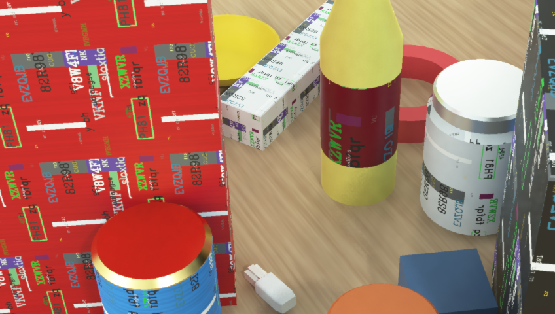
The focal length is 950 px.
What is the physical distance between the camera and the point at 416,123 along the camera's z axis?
795 millimetres

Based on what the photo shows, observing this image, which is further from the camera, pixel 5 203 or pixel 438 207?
pixel 438 207

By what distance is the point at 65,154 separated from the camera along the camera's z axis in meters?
0.58

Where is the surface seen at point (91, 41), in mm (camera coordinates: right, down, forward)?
(-103, -64, 528)

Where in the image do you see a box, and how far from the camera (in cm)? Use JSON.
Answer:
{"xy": [276, 86], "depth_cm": 81.4}

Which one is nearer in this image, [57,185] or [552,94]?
[552,94]

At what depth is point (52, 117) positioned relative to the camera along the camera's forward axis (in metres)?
0.56

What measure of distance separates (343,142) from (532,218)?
25.2cm

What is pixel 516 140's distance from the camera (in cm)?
59.2

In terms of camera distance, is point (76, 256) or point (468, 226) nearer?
point (76, 256)

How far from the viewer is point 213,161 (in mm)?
590

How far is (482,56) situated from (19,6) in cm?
51.4

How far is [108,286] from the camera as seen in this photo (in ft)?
1.84

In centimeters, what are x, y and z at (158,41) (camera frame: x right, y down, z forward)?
(-6.6, -6.4, 53.1)

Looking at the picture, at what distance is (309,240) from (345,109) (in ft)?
0.35

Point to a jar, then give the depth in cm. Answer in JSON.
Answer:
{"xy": [469, 144], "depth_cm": 66.1}

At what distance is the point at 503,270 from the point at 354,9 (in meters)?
0.20

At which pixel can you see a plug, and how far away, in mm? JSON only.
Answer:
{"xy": [271, 288], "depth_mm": 673}

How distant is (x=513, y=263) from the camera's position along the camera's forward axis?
551mm

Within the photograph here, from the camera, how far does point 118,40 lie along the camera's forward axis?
52.9cm
